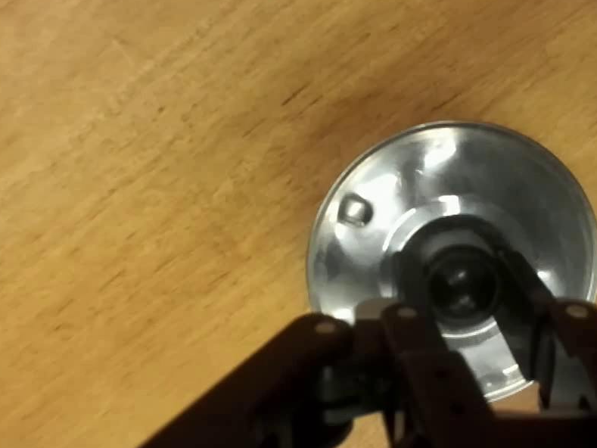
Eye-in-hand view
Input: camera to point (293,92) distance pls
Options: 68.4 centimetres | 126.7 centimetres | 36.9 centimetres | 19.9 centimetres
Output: 19.9 centimetres
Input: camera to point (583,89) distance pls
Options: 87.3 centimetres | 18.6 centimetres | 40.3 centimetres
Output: 18.6 centimetres
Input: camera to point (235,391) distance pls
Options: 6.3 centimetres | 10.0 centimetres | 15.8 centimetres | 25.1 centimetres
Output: 10.0 centimetres
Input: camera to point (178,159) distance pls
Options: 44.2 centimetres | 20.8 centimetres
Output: 20.8 centimetres
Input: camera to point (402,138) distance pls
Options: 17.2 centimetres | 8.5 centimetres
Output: 17.2 centimetres
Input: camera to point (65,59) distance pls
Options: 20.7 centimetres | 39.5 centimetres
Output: 20.7 centimetres
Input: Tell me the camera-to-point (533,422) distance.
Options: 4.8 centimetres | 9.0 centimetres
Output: 9.0 centimetres
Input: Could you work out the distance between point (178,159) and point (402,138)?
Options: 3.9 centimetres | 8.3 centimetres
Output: 8.3 centimetres
